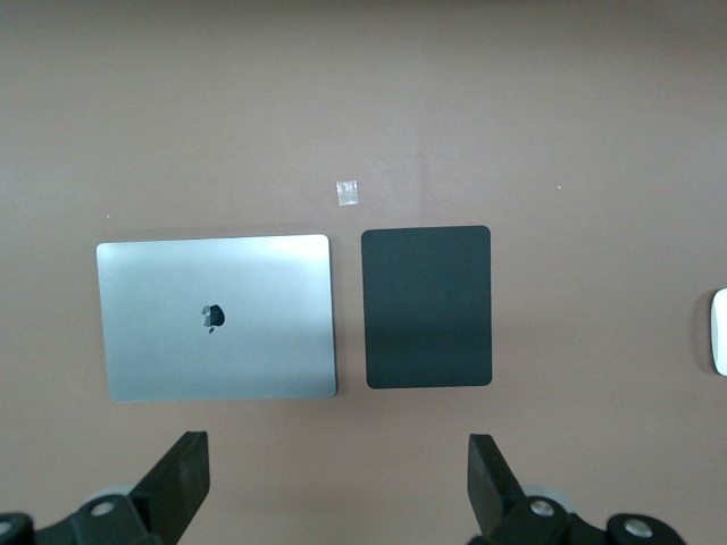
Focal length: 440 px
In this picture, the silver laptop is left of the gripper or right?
left
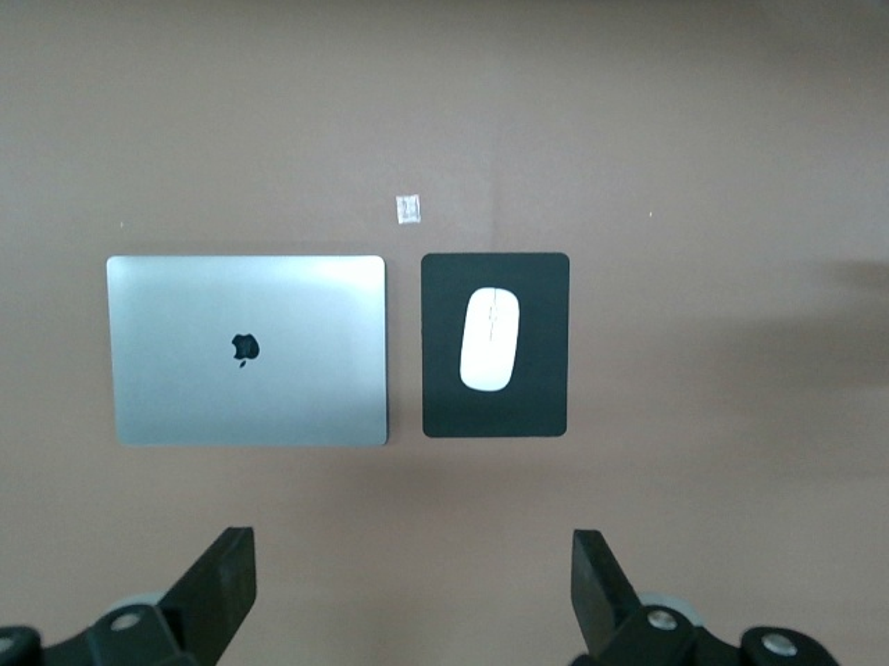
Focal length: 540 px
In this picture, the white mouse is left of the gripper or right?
right
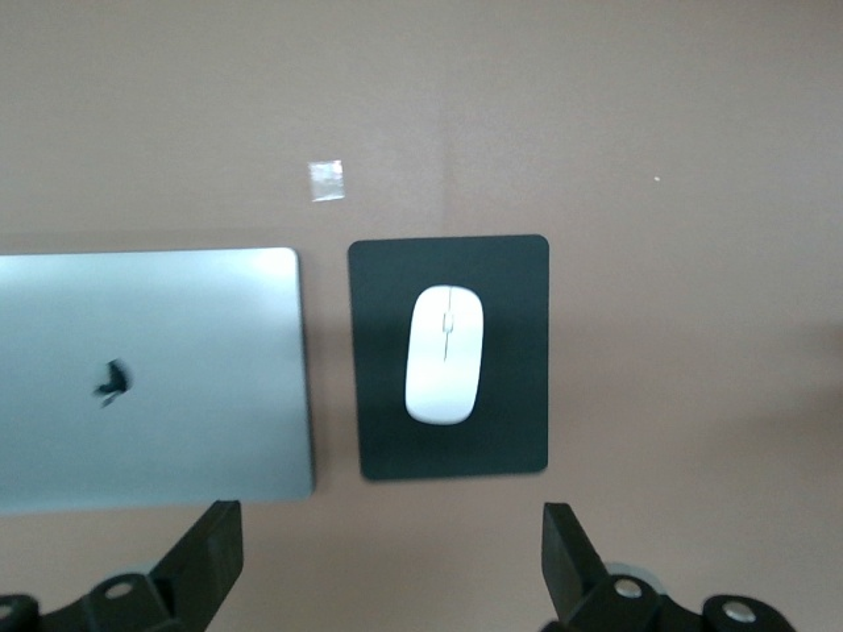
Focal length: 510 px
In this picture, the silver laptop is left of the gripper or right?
left
